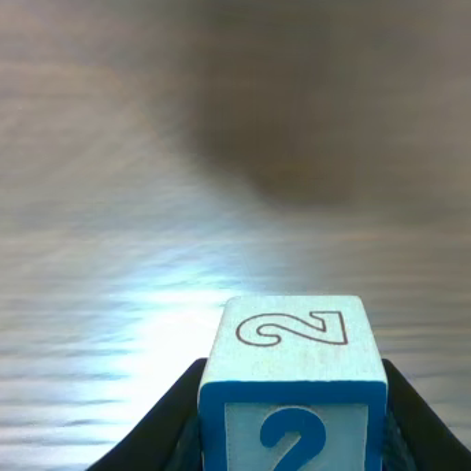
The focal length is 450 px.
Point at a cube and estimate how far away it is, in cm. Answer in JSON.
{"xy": [295, 382], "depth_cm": 6.9}
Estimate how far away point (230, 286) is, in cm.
16.2
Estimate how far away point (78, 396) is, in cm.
16.6
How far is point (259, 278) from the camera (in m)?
0.163
